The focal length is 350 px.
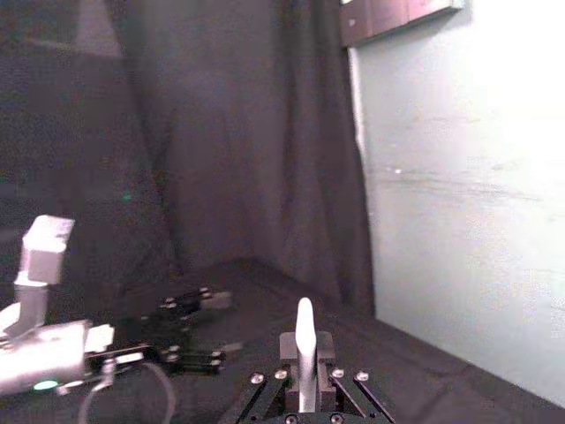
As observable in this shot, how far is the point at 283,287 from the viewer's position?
70.9cm

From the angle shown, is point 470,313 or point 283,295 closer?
point 283,295

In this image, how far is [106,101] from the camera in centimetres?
70.3

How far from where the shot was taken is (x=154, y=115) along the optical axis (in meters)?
0.752

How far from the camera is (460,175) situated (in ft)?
2.284

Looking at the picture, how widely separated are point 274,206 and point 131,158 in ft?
1.164

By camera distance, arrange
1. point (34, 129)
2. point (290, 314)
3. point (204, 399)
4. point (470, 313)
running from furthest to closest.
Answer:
point (470, 313)
point (34, 129)
point (290, 314)
point (204, 399)

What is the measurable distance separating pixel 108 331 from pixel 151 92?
0.540m

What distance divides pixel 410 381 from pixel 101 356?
0.344 meters

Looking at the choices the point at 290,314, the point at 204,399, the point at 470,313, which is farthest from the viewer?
the point at 470,313

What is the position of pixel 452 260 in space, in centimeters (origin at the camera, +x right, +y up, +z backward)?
(37.2, -10.4, -75.5)

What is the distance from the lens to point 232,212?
877 millimetres

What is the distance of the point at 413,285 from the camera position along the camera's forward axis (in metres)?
0.858

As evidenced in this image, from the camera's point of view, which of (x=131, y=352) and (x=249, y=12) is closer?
(x=131, y=352)

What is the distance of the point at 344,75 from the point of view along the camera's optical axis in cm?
83.5

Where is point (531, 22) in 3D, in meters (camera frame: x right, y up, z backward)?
(0.393, 0.300, -0.544)

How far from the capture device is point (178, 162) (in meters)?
0.800

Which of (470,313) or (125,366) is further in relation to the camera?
(470,313)

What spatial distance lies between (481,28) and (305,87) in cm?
37.7

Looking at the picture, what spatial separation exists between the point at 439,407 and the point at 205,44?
77.7cm

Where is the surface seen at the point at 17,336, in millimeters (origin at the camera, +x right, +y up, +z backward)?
(-239, -112, -312)

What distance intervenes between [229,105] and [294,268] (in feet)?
1.482

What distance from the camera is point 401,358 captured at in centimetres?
45.1
